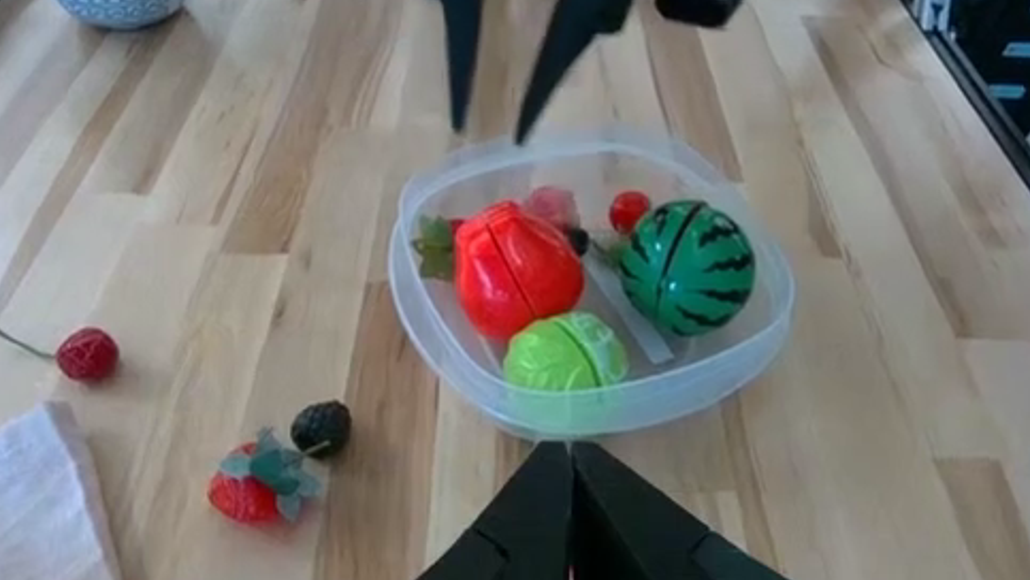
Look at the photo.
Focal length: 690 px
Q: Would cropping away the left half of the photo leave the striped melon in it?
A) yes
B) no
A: A
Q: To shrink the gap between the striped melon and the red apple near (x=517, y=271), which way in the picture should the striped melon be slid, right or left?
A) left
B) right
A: A
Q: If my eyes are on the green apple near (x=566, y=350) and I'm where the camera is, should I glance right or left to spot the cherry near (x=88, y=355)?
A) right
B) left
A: B
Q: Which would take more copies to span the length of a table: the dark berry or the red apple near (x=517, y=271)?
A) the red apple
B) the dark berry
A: B
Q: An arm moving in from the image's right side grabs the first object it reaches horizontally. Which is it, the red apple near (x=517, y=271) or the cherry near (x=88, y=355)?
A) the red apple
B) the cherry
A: A
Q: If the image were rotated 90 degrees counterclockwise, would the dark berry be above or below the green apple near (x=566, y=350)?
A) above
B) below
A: B
